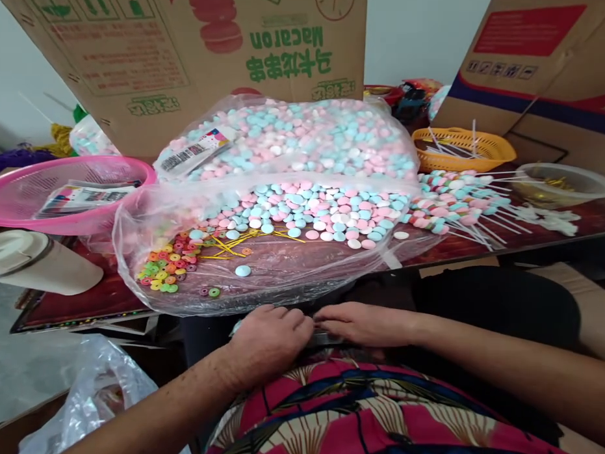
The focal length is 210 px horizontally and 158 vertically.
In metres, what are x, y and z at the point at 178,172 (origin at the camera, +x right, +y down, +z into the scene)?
(-0.247, -0.145, 0.386)

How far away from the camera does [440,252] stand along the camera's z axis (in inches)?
16.86

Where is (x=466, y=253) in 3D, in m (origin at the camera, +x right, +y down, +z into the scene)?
(0.318, 0.069, 0.441)

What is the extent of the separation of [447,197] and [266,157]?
1.384 ft

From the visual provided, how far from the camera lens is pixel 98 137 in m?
0.477

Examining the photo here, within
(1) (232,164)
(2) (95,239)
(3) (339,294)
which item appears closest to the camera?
(2) (95,239)

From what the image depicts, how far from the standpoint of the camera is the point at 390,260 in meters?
0.403

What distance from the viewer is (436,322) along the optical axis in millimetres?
223

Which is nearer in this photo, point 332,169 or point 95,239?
point 95,239

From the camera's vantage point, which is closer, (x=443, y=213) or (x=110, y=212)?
(x=110, y=212)

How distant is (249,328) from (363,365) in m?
0.132

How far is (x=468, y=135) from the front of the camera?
686 mm

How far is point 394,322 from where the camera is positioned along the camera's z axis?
0.743 feet

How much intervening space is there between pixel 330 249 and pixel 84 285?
0.423m

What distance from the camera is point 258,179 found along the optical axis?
41.6cm

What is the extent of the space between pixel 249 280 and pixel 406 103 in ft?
3.496

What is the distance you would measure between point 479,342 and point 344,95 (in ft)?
2.517

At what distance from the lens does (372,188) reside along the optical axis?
0.471 m

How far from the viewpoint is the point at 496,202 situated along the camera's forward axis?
0.512 metres

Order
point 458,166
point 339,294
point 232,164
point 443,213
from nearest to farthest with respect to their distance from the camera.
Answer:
point 232,164, point 443,213, point 458,166, point 339,294

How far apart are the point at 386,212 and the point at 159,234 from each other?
457mm

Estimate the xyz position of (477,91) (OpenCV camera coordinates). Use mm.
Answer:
(510, -527, 666)

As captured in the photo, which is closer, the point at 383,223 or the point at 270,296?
the point at 270,296
